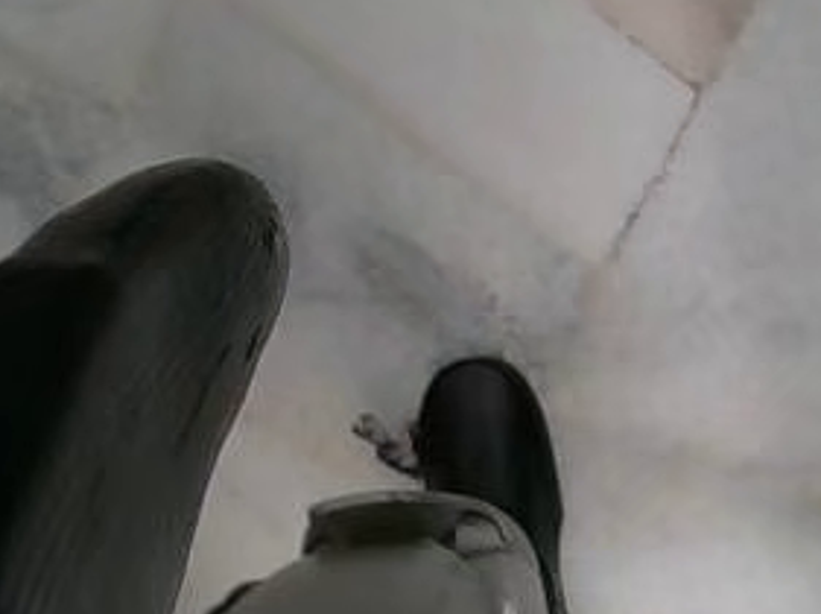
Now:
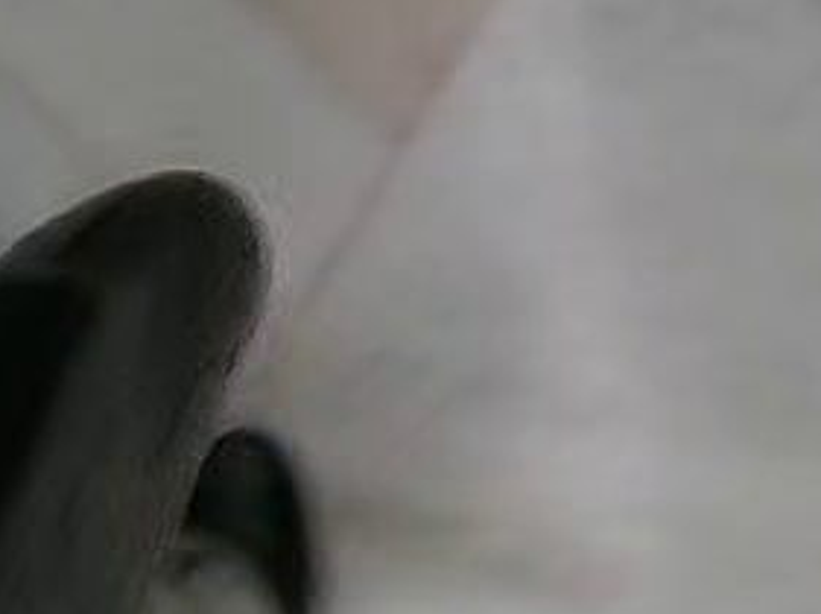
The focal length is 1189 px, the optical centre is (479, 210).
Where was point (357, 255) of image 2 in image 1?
[665, 204]
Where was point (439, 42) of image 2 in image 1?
out of view
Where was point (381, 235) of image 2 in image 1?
[688, 182]
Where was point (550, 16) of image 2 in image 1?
out of view
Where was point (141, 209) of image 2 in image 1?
on the gripper
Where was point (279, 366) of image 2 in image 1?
[593, 318]
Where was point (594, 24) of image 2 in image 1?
out of view
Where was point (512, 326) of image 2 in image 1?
out of view
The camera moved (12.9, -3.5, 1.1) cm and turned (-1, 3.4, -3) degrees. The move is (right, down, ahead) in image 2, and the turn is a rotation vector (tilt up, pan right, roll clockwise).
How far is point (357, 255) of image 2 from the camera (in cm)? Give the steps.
In image 1: (665, 204)
Lens distortion: small
Corrected for the turn = (665, 204) rotated by (1, -3.4, 3) degrees = (594, 191)
Disparity in x = 594 - 357 = 237 px
Pixels from centre = 594 - 479 = 115 px
Depth = (focal length * move right - pixels from centre * move ahead) / disparity = (1189 * 12.9 - 115 * 1.1) / 237 = (15338.1 - 126.5) / 237 = 15211.6 / 237 = 64.2 cm
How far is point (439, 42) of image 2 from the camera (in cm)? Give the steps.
In image 1: out of view, so can't triangulate
Estimated depth ≈ 64.3 cm
